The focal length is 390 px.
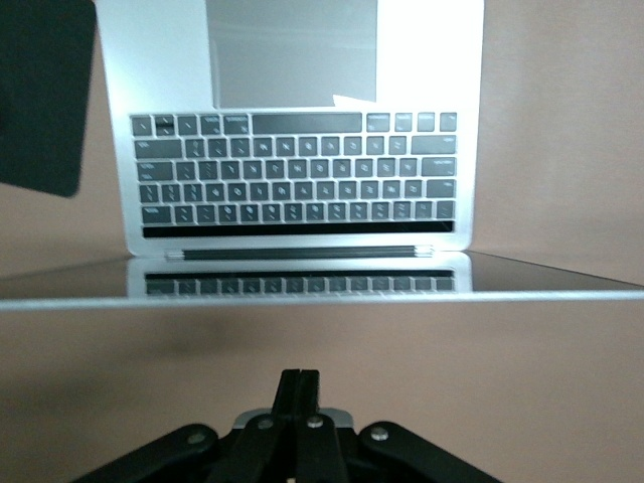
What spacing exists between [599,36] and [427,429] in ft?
1.256

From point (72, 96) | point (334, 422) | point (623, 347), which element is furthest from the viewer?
point (623, 347)

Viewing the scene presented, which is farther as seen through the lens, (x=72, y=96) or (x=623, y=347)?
(x=623, y=347)

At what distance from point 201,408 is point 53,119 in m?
0.289

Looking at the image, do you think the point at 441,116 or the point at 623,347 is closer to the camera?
the point at 441,116

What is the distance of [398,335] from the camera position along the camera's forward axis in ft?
1.204

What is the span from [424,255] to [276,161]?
153 millimetres

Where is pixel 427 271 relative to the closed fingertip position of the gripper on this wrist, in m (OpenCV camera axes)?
(0.088, -0.043, 0.132)

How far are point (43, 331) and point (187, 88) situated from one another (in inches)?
10.21

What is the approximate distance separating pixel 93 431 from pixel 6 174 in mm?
252

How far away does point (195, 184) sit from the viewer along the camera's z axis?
331mm

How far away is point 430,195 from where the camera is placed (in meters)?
0.338

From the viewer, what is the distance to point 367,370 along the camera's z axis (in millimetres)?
373

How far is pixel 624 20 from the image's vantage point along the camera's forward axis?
31.8cm

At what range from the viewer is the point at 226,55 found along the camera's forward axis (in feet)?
1.023

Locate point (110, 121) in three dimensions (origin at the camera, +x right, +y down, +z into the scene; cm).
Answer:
(-18.0, -10.4, 32.4)

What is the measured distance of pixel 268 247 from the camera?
1.126 feet

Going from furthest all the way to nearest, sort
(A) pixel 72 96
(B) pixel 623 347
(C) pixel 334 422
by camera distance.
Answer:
(B) pixel 623 347 > (A) pixel 72 96 > (C) pixel 334 422

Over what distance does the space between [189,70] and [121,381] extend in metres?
0.290

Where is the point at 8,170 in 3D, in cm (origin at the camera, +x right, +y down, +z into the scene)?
(-27.0, -6.4, 33.0)

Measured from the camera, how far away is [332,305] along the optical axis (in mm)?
361

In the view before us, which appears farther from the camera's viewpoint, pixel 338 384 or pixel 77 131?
pixel 338 384

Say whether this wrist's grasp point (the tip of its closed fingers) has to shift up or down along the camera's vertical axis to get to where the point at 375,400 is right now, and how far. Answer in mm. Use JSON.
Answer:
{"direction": "down", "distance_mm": 89}

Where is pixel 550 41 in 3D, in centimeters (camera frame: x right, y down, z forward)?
(18.7, -16.9, 31.9)

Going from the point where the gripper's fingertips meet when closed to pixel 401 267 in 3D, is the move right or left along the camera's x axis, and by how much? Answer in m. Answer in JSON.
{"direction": "right", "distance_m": 0.072}

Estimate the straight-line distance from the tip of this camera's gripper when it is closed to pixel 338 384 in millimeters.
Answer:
224

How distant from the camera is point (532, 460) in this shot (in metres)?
0.397
